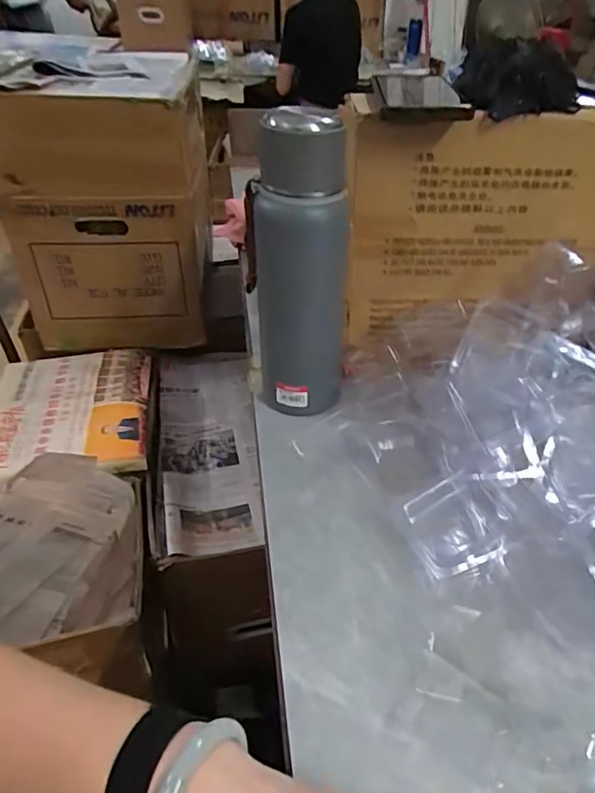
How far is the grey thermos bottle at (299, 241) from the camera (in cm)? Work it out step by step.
Edge pixels: (297, 106), (297, 416)
True size ≈ 28.3 cm
Size in the image = 416 - 106 = 310 px
Focal length ≈ 550 px
Depth = focal length · true size / size in the image = 550 · 28.3 / 310 = 50.2 cm
